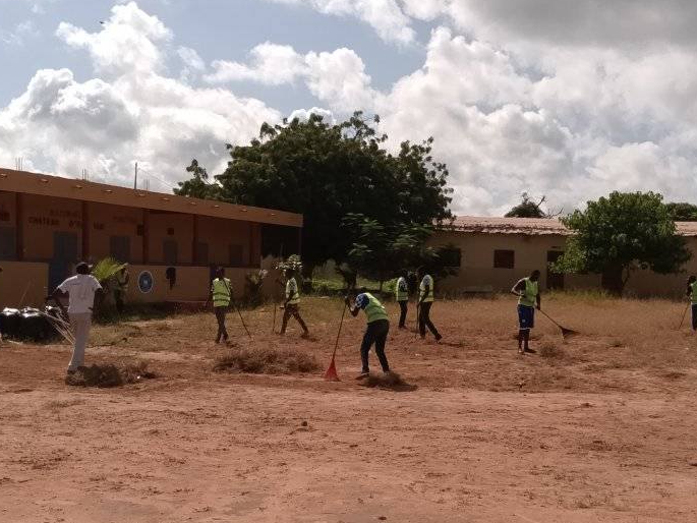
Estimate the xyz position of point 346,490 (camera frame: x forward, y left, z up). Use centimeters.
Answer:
(606, 2, -165)

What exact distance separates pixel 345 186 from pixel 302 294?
17.7 ft

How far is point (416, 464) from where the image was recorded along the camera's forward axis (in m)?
6.92

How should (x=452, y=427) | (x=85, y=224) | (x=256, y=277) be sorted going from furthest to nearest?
(x=256, y=277), (x=85, y=224), (x=452, y=427)

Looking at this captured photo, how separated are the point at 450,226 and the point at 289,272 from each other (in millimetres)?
11972

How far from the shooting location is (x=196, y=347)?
1555 cm

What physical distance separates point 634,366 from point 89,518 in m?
10.4

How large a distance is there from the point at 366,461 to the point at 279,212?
79.4ft

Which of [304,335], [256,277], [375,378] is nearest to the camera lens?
[375,378]

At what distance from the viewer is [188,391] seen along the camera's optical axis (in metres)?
10.6

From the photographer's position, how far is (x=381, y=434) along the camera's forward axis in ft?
26.5

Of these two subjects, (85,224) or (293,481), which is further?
(85,224)

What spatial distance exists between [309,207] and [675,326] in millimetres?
16871

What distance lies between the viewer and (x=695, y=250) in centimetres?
3661

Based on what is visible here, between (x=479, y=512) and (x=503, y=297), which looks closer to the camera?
(x=479, y=512)

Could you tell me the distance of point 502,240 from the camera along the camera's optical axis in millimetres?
37333

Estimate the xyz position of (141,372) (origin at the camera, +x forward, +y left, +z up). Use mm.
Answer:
(11662, 2771, -1508)

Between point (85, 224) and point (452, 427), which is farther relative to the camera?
point (85, 224)

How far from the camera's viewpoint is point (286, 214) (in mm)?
31114

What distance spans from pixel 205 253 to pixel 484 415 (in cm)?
2250

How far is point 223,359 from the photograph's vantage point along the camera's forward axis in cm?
1258

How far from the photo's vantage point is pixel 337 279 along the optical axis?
3407cm

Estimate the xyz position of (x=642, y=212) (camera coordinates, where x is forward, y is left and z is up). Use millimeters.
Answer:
(33525, -11803, 1997)
